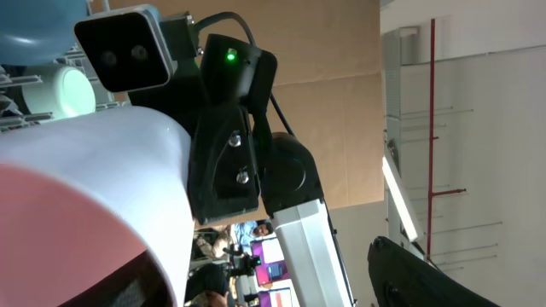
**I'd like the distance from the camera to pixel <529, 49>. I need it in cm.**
272.3cm.

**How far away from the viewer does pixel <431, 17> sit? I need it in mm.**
2549mm.

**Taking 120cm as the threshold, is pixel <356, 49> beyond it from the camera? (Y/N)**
N.

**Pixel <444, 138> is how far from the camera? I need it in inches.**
118.9in.

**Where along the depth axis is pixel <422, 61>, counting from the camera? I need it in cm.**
284.5cm.

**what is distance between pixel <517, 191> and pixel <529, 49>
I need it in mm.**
1497mm.

